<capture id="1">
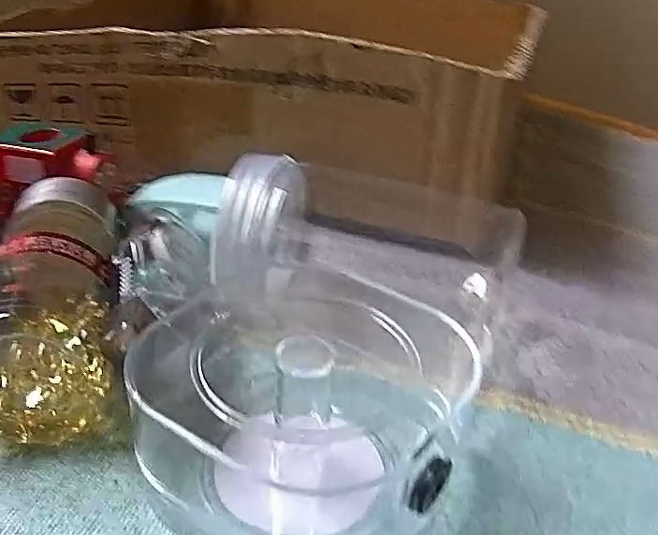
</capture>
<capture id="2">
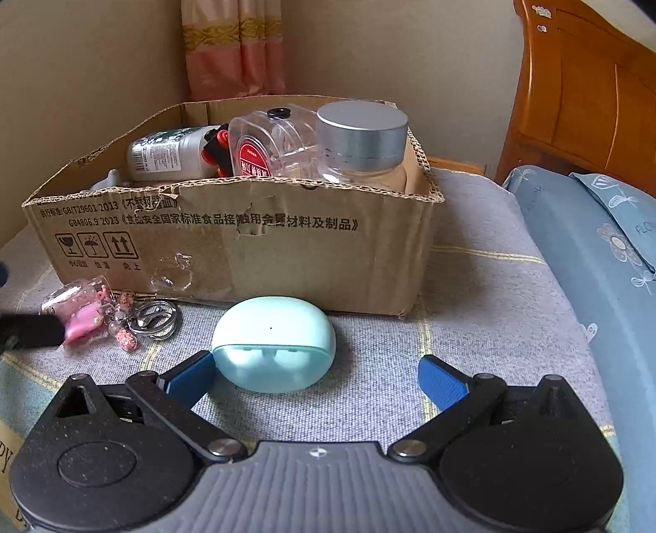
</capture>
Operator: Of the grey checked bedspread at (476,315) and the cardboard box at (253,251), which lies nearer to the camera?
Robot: The cardboard box
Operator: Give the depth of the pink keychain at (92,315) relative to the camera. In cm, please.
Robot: 14.3 cm
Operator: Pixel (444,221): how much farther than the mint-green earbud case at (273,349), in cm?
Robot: 12.6 cm
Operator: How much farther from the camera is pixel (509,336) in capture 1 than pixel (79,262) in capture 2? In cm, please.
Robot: 7.8 cm
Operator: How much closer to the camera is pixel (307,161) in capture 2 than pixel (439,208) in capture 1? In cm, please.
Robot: 10.6 cm
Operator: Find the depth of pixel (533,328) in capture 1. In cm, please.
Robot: 23.7 cm
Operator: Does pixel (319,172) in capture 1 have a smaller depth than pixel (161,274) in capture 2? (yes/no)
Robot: No
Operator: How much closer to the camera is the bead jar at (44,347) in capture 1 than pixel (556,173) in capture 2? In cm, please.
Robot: 53.8 cm
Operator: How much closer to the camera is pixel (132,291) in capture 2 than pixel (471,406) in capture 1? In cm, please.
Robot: 3.4 cm
